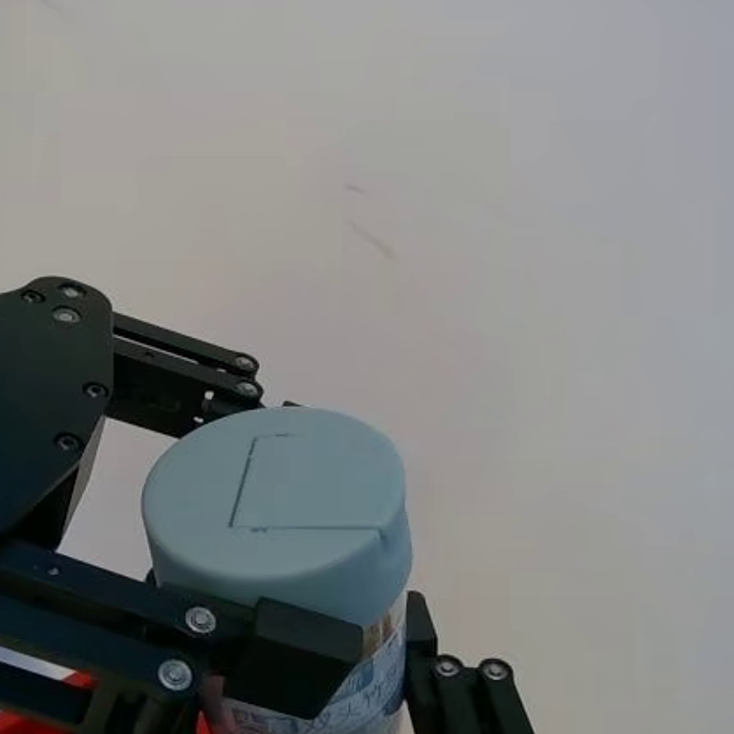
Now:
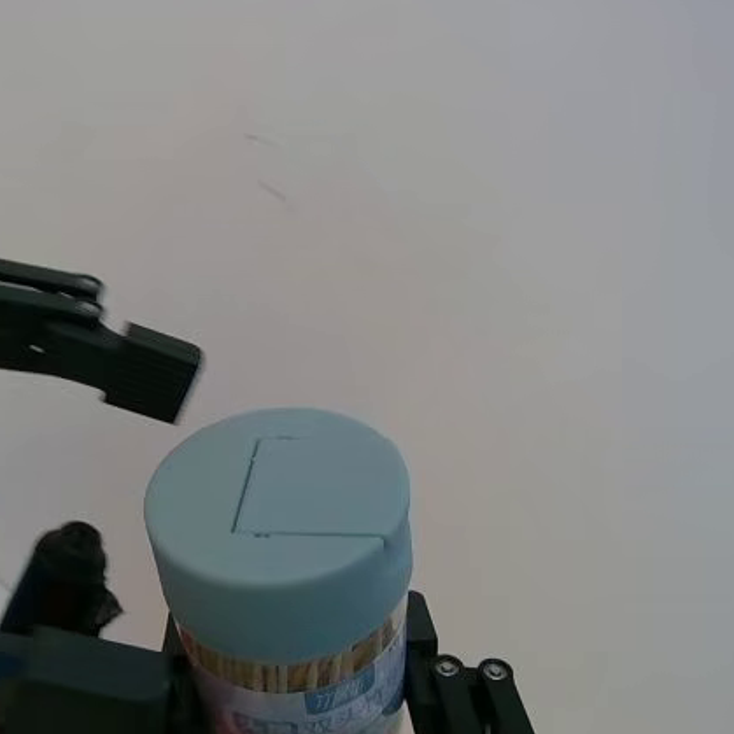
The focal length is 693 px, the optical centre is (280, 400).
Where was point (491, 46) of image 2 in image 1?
[587, 97]
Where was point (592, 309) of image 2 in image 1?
[695, 355]
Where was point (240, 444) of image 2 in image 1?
moved
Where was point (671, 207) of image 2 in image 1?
out of view
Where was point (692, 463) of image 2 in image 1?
out of view
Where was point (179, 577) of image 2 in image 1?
on the gripper
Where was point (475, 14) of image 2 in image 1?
[571, 67]
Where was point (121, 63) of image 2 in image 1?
[224, 120]
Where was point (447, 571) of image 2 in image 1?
[541, 617]
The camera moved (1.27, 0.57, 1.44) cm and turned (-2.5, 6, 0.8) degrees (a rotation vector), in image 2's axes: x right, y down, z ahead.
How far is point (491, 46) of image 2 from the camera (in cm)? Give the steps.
Match in image 1: (587, 97)
Lens distortion: small
With the camera's turn undone = (587, 97) rotated by (2.5, -6, -0.8) degrees = (505, 69)
Parallax in y = 69 - 46 = 23 px
Pixels from centre = 69 - 400 = -331 px
Depth = (focal length * move down - pixels from centre * move ahead) / parallax = (693 * 0.57 - (-331) * 1.44) / 23 = (395.01 - (-476.64)) / 23 = 871.65 / 23 = 37.9 cm
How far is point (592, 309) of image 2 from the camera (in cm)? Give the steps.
Match in image 1: (695, 355)
Lens distortion: small
With the camera's turn undone = (695, 355) rotated by (2.5, -6, -0.8) degrees = (602, 323)
Parallax in y = 323 - 309 = 14 px
Pixels from centre = 323 - 400 = -77 px
Depth = (focal length * move down - pixels from centre * move ahead) / parallax = (693 * 0.57 - (-77) * 1.44) / 14 = (395.01 - (-110.88)) / 14 = 505.89 / 14 = 36.1 cm
